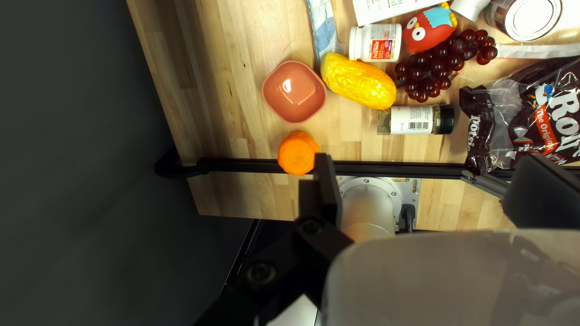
> For this image, determine the depth of the spice jar at pixel (430, 119). (Unit: metres)
0.461
> For this image, determine the depth of the metal can at pixel (524, 18). (Unit: metres)
0.342
> For this image, determine the depth of the glossy coral rounded-square bowl. (Unit: metres)
0.514
> So how far is the metal can at pixel (524, 18) from the glossy coral rounded-square bowl at pixel (293, 86) (metres)?
0.301
